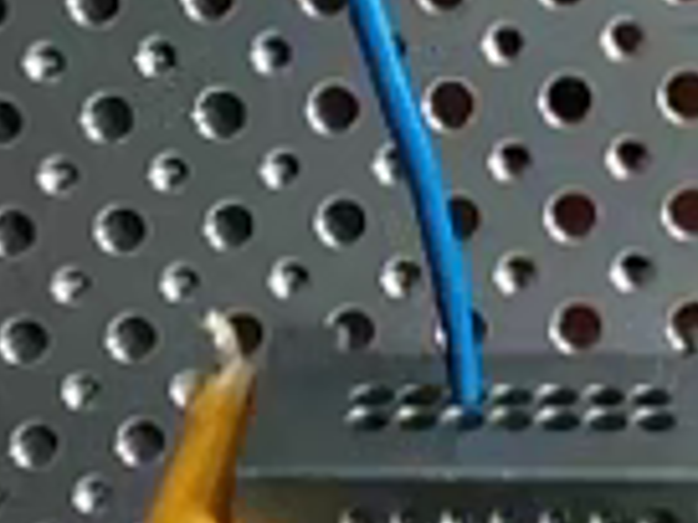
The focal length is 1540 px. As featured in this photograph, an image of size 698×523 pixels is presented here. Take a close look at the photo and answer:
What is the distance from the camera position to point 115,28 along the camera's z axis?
26.8 cm

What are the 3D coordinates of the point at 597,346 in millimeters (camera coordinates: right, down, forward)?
(43, 15, 266)

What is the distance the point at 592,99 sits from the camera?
257 millimetres

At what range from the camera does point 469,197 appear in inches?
10.40

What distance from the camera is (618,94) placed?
0.836 ft

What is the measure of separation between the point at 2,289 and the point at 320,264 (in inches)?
2.30

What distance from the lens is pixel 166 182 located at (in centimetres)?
27.6

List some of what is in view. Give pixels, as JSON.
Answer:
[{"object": "connector", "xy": [515, 443]}]

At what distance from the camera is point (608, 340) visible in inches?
10.46

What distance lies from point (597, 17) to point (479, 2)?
20mm

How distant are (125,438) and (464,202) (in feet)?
0.252

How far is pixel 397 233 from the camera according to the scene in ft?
0.880

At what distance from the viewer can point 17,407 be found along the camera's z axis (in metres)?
0.290

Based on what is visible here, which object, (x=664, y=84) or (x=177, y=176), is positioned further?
(x=177, y=176)

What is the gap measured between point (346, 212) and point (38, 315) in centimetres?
5.9

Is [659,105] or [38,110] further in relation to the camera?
[38,110]

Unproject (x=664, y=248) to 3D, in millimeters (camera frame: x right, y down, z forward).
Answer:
(54, -2, 260)
